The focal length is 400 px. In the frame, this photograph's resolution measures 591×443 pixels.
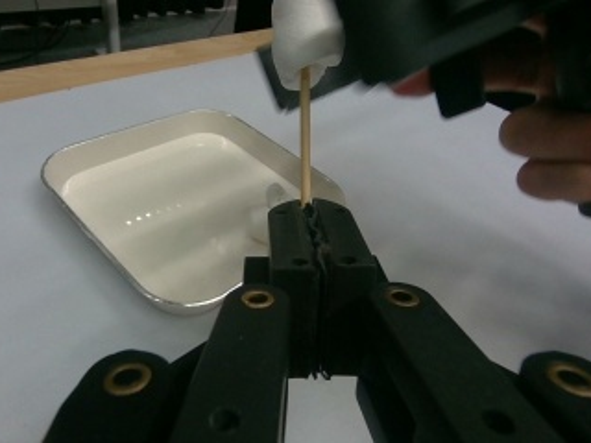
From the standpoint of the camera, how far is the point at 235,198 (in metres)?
0.27

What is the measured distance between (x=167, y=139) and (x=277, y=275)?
25.6 centimetres

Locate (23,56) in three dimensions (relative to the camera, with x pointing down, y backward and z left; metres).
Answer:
(-0.680, -1.560, 1.119)

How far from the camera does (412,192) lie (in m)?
0.33

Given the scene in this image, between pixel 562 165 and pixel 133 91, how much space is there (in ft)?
1.08

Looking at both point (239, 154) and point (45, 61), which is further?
point (45, 61)

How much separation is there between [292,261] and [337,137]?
0.30 metres

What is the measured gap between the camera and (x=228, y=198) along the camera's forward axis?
271mm

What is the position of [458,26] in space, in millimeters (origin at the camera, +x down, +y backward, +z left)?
(-43, -91, -36)

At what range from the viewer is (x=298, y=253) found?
0.08 m

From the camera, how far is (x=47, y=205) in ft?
0.77

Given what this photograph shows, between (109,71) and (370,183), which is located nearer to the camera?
(370,183)

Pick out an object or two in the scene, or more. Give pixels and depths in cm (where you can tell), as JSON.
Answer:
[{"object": "thin wooden skewer", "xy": [303, 139]}, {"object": "shallow white tray", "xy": [154, 213], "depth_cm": 24.6}]

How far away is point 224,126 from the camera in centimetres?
32.0

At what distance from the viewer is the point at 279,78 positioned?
13.3 cm

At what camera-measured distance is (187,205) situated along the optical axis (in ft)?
0.84

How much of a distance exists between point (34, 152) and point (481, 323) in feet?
1.02

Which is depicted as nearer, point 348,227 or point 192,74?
point 348,227
